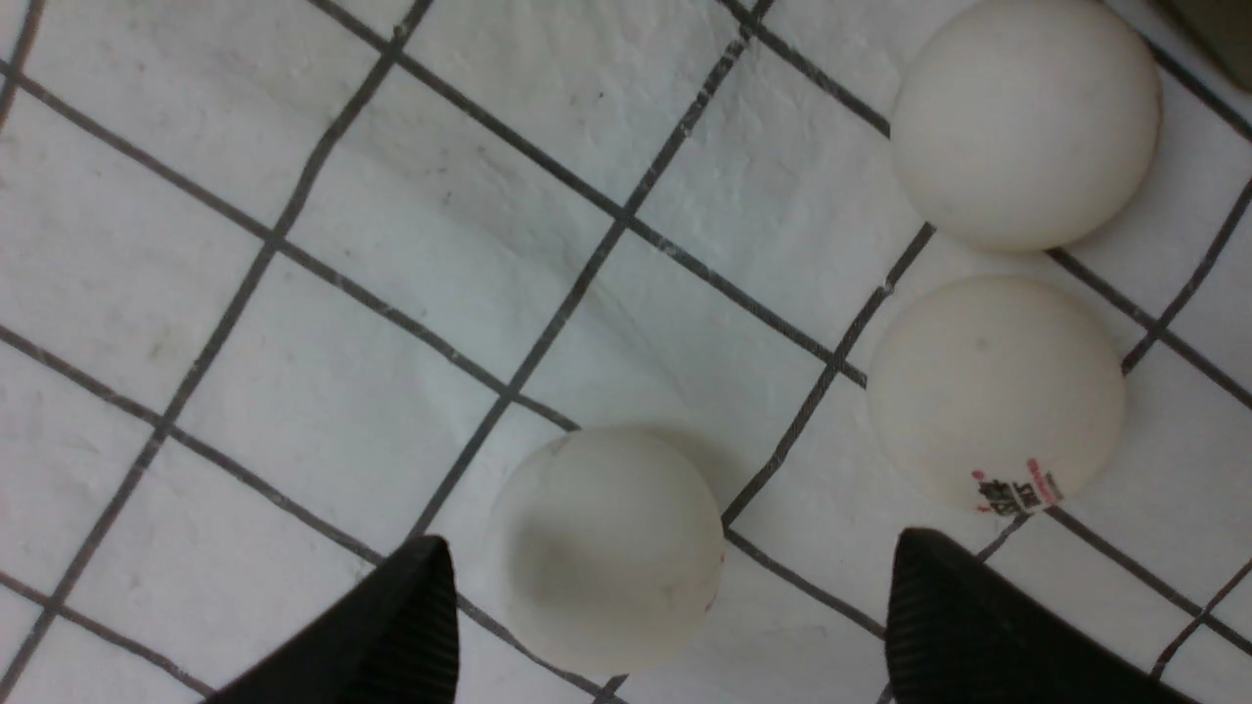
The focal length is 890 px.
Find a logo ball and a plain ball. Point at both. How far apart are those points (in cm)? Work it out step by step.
Logo ball: pixel (995, 390), depth ~ 13.3 cm
Plain ball: pixel (607, 547), depth ~ 14.4 cm
Offset in the image plane ~ 6.4 cm
Depth offset = 14.4 - 13.3 = 1.1 cm
Total distance = sqrt(offset in the image plane**2 + depth offset**2) = sqrt(6.4**2 + 1.1**2) = 6.5 cm
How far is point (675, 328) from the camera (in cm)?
16.4
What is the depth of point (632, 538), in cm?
14.4
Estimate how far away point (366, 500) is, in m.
0.164
